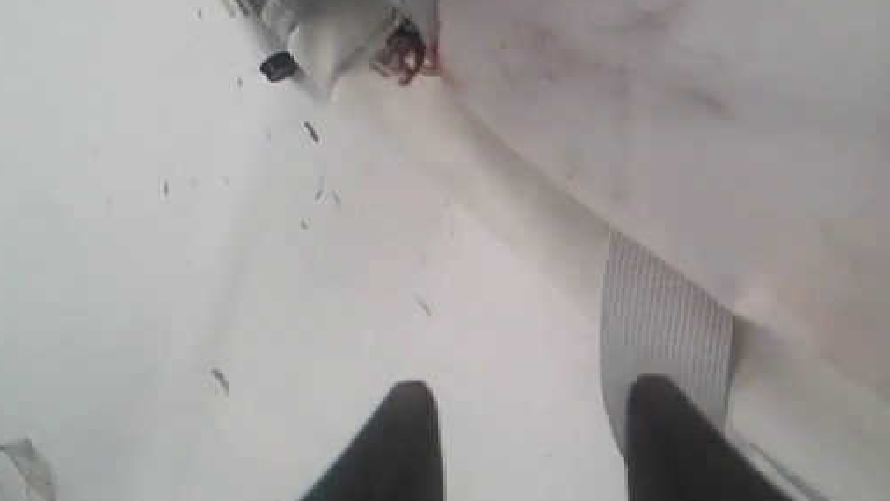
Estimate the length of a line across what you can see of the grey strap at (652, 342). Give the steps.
Real size ≈ 3.6 cm
Endpoints: (600, 342), (734, 342)
Size in pixels = 734 − 600 = 134 px
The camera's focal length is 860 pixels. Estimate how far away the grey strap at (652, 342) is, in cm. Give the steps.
Distance = focal length × real size ÷ size in pixels = 860 × 3.6 ÷ 134 = 23.1 cm
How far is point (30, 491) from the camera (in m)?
0.426
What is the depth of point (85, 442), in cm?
40.6
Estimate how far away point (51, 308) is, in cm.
40.4
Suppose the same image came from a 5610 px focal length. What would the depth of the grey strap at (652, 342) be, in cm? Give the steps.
Distance = focal length × real size ÷ size in pixels = 5610 × 3.6 ÷ 134 = 150.7 cm
